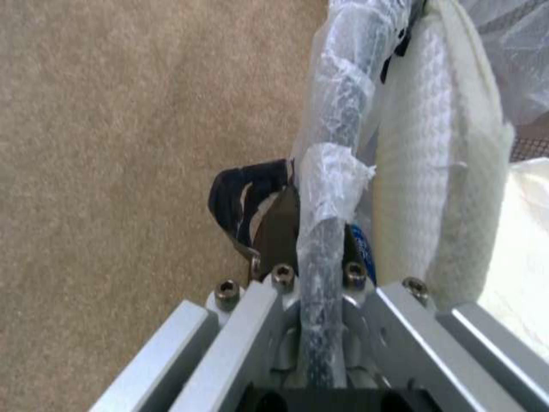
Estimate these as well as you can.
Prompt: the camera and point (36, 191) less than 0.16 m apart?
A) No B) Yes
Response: A) No

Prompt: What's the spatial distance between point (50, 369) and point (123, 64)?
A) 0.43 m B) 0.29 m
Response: B) 0.29 m

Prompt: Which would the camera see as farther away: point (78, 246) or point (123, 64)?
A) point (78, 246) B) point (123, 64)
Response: B) point (123, 64)

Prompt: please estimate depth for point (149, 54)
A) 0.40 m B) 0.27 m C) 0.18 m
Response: A) 0.40 m

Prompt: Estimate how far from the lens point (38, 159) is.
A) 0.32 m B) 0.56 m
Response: A) 0.32 m

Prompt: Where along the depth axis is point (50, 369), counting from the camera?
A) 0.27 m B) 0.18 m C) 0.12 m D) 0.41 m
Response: A) 0.27 m

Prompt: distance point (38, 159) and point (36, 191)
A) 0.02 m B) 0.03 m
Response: B) 0.03 m

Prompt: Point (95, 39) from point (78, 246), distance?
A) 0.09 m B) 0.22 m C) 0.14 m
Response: B) 0.22 m

